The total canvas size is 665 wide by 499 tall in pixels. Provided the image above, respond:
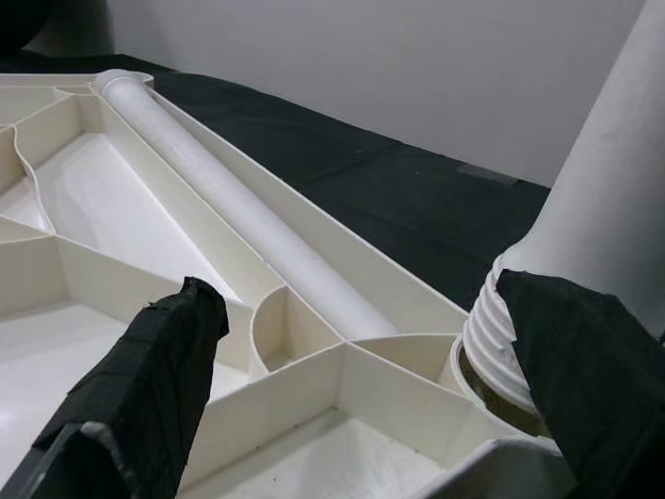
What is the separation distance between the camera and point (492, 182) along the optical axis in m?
0.47

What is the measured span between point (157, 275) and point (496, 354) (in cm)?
14.1

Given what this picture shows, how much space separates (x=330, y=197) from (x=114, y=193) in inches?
6.45

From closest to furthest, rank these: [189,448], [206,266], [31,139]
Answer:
[189,448] < [206,266] < [31,139]

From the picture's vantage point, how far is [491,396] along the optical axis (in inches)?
5.87

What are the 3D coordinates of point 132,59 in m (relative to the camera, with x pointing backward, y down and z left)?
(-0.819, -0.356, 0.373)

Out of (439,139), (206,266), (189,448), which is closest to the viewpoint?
(189,448)

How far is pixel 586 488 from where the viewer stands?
0.07 meters

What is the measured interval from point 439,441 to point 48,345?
0.547 feet

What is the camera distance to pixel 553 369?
8.3cm

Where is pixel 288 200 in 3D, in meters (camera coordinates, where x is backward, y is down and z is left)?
(-0.272, -0.030, 0.027)

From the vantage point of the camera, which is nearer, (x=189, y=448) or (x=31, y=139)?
(x=189, y=448)

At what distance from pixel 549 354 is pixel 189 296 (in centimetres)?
7.2

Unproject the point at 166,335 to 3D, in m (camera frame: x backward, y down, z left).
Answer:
(-0.076, 0.015, 0.029)

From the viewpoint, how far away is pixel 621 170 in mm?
123

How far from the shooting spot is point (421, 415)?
0.16 m

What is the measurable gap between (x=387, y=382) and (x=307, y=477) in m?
0.04

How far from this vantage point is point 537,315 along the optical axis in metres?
0.09

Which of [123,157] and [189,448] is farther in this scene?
[123,157]

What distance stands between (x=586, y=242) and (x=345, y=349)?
0.293 feet

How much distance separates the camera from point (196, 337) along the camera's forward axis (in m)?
0.09

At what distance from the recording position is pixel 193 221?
26.6 cm
